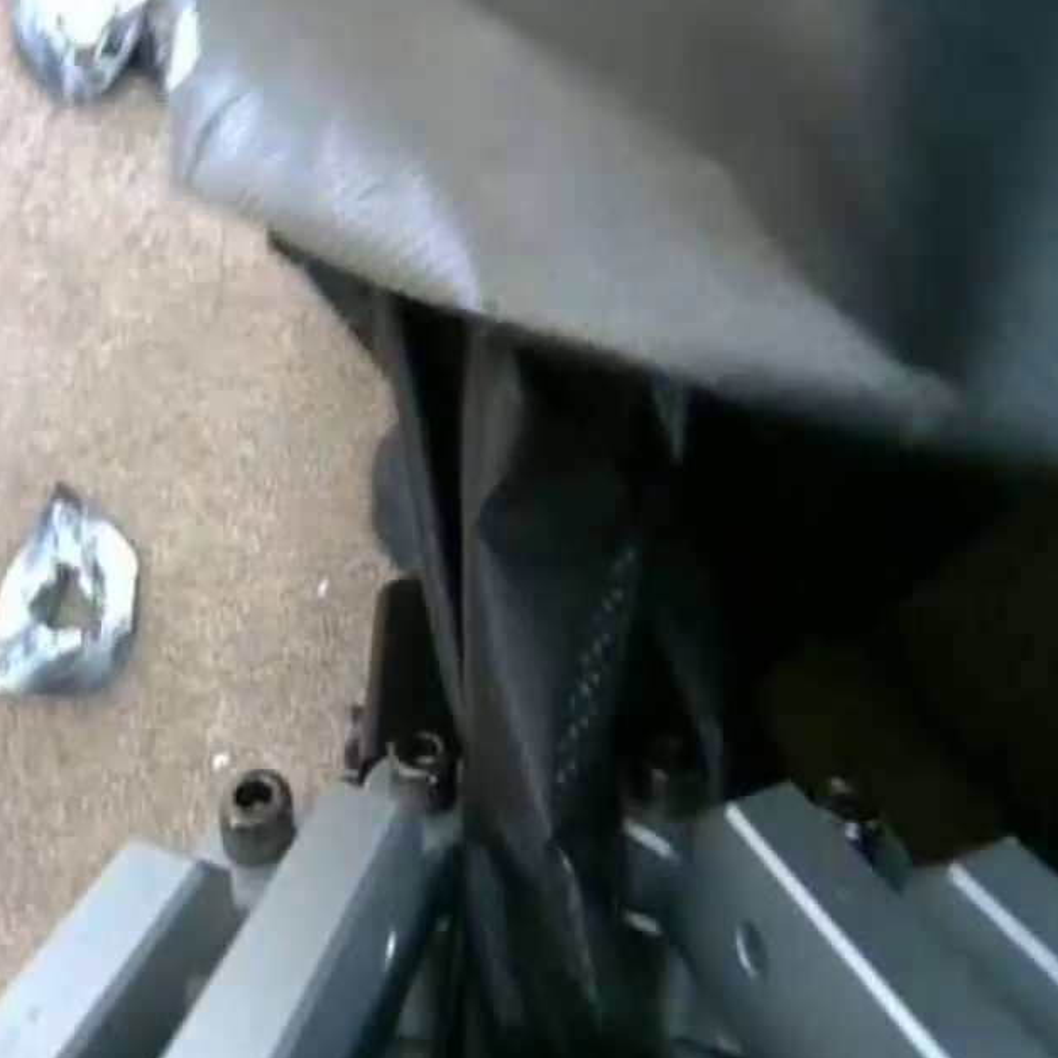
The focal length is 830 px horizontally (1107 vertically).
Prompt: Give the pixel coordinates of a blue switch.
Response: There isn't a blue switch in this view.

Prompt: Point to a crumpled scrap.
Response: (65, 597)

